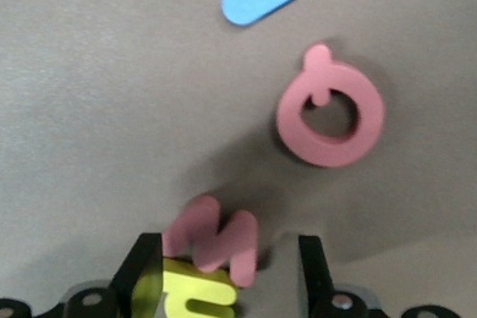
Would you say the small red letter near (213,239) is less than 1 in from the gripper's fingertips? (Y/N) Y
